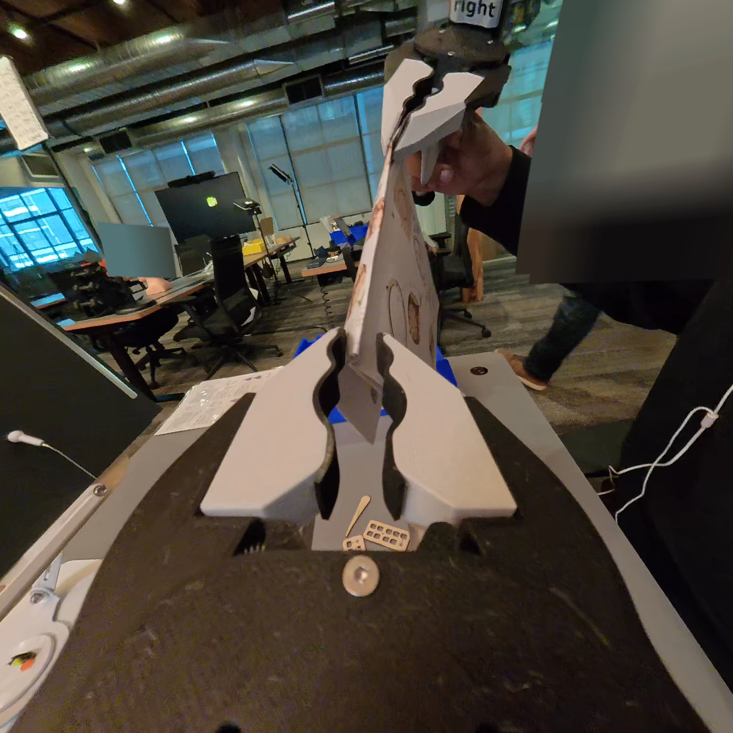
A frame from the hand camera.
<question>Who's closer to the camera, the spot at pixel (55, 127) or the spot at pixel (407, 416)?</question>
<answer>The spot at pixel (407, 416)</answer>
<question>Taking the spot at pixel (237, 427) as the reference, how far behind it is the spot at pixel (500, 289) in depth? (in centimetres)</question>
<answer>302.3 centimeters</answer>
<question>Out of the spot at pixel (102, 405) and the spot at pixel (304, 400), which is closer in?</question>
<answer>The spot at pixel (304, 400)</answer>
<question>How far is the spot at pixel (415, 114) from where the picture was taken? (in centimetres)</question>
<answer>19.3 centimeters</answer>
